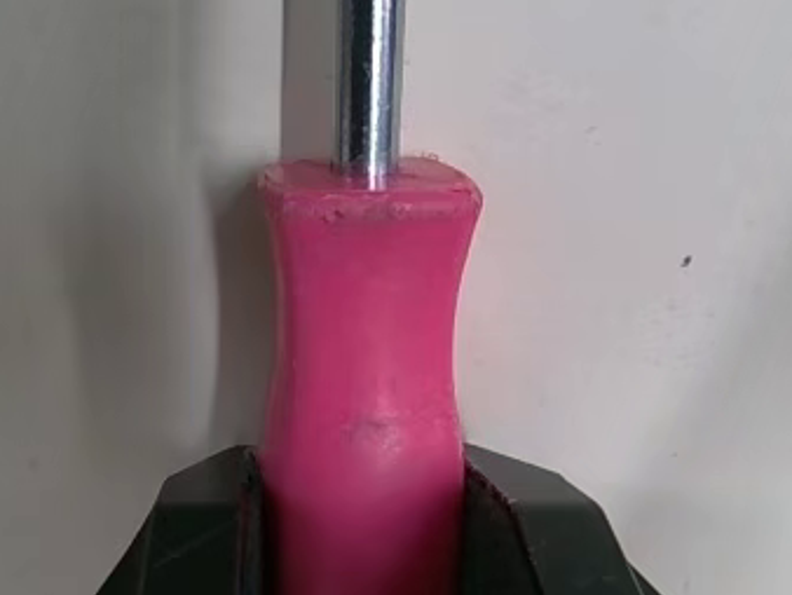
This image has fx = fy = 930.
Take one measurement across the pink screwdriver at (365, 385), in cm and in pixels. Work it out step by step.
Physical span ≈ 1.7 cm
Edges: (272, 385), (453, 385)
Span in the image = 453 − 272 = 181 px
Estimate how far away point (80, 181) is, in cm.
8.6
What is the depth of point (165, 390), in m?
0.09
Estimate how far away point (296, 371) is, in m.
0.09
